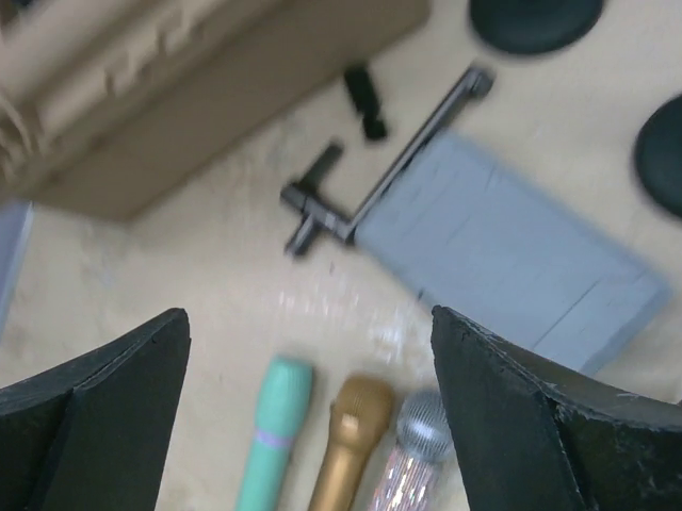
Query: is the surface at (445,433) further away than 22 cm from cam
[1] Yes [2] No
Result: [1]
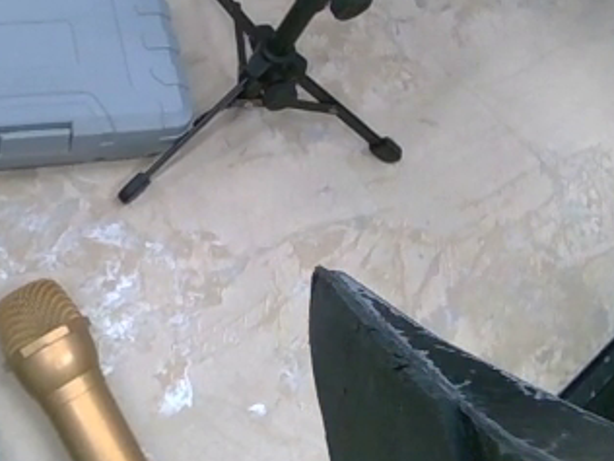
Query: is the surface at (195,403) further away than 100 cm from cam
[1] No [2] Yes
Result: [1]
